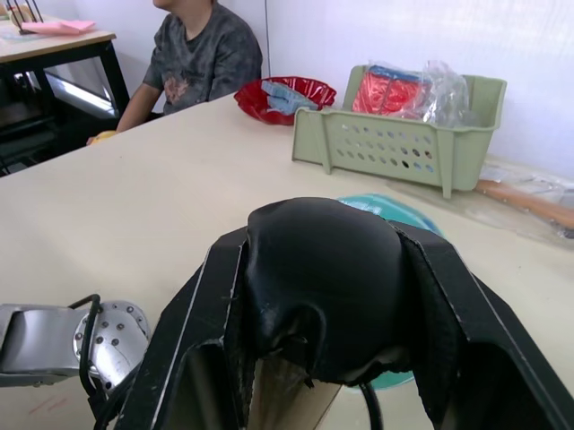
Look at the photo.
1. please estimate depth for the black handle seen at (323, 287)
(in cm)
6 centimeters
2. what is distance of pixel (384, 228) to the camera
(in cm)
8 centimeters
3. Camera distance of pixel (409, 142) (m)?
0.52 meters
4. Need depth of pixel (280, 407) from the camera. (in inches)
4 inches
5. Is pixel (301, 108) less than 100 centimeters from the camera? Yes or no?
Yes
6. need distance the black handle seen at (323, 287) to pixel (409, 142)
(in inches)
20 inches
